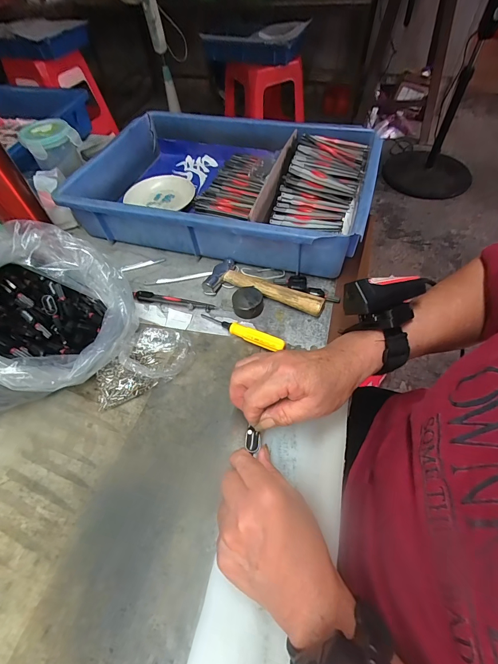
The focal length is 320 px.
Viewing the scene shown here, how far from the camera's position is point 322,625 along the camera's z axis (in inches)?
7.74

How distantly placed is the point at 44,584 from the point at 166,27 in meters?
2.47

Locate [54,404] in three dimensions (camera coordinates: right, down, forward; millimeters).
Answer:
(-214, 80, 355)

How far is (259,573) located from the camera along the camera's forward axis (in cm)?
21.8

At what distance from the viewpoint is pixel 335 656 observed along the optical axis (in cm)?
16.3

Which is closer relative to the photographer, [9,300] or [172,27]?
[9,300]

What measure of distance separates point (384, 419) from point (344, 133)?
1.485ft

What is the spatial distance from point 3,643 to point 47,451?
14.2 centimetres

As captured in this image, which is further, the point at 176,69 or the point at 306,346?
the point at 176,69

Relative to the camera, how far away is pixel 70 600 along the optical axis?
0.838ft

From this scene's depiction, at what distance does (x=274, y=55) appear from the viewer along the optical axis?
151.2 centimetres

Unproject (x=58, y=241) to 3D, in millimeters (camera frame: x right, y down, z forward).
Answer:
(-224, -106, 379)

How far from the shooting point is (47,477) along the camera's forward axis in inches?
12.21

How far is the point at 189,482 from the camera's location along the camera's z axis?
29.9 centimetres

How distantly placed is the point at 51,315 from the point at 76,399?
0.10 m

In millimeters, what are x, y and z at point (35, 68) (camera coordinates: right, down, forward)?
(-1062, -1309, 1597)

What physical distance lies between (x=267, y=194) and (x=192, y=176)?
0.23m

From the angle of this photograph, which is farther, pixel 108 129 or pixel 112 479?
pixel 108 129

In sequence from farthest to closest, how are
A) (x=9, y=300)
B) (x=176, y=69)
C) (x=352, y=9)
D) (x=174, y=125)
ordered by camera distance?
1. (x=176, y=69)
2. (x=352, y=9)
3. (x=174, y=125)
4. (x=9, y=300)

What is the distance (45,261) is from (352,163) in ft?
1.53

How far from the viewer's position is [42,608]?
0.833 ft

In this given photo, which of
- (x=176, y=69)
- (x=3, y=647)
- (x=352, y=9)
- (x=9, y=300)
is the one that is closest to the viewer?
(x=3, y=647)

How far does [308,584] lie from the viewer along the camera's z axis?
209 mm
